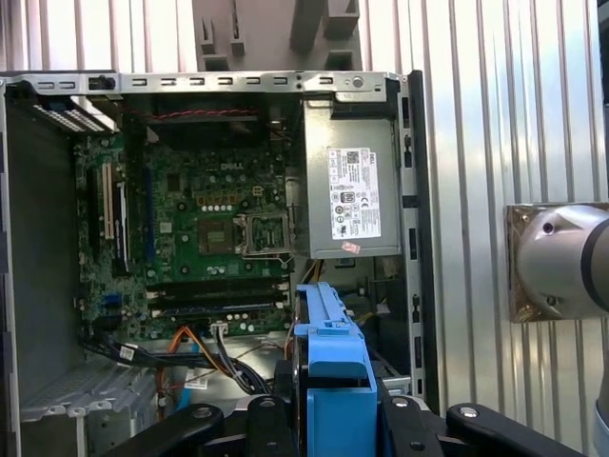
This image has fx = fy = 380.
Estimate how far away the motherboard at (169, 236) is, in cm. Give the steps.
Real span ≈ 24.5 cm
Edge pixels: (79, 238), (291, 235)
Span in pixels = √((291 - 79)² + (238 - 235)²) = 212 px
Depth = focal length · real span / span in pixels = 380 · 24.5 / 212 = 43.9 cm
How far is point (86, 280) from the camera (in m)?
0.431
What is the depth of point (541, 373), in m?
0.516
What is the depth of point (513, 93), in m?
0.512
